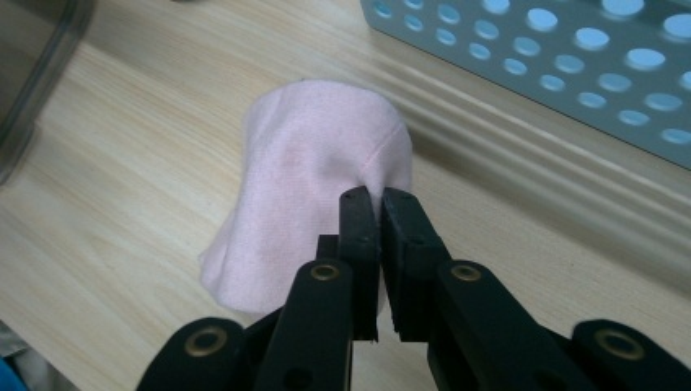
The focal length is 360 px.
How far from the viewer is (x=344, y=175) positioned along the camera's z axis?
107 millimetres

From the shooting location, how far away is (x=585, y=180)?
148 mm

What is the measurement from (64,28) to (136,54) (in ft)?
0.178

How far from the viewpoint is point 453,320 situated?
0.208 feet

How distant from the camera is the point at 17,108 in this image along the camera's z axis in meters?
0.212

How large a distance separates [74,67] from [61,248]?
10.6 centimetres

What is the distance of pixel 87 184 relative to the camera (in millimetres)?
195

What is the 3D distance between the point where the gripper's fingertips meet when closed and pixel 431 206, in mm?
55

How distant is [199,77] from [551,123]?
0.176 meters

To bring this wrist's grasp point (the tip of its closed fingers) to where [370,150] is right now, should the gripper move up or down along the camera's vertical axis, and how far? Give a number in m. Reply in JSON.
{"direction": "up", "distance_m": 0.020}

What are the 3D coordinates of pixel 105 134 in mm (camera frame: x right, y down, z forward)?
(-135, -34, 198)

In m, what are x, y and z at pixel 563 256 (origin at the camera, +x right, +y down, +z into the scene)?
(0.090, 0.026, 0.146)

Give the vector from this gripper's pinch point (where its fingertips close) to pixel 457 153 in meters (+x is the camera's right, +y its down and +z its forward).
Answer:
(0.042, -0.025, 0.047)

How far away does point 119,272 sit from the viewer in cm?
18.4

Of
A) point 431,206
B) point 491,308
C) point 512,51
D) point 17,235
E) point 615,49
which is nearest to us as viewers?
point 491,308

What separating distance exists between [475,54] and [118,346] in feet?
0.717

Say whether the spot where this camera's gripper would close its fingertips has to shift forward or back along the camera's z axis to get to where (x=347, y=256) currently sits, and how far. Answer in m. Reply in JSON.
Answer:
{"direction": "back", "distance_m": 0.036}

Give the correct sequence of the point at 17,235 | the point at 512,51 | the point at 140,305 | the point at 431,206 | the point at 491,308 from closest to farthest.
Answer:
the point at 491,308
the point at 512,51
the point at 431,206
the point at 140,305
the point at 17,235

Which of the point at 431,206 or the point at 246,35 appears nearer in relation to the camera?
the point at 431,206

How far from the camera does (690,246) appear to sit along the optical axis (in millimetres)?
138

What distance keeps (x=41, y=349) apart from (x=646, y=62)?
28.7cm

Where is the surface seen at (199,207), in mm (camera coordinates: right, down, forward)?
(-74, 7, 180)

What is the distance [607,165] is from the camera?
147 millimetres

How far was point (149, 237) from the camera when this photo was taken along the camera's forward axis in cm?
18.4

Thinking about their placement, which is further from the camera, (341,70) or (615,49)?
(341,70)

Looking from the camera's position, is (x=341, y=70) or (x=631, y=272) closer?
(x=631, y=272)

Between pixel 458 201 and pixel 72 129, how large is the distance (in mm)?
216
